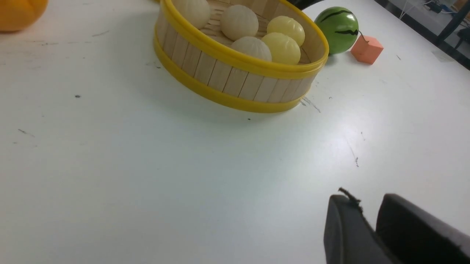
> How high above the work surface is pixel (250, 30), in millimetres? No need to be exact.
51 mm
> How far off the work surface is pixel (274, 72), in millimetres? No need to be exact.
60 mm
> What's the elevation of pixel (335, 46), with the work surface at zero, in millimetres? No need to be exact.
30 mm
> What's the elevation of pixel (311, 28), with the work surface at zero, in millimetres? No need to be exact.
62 mm
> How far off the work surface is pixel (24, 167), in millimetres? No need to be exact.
0 mm
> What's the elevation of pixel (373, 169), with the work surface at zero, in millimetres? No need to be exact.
0 mm
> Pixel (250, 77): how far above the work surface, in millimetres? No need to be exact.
46 mm
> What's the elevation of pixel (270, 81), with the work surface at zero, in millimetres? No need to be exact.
48 mm
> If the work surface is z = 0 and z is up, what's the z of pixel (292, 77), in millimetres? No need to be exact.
55 mm
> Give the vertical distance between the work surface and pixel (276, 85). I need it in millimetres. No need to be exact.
43 mm
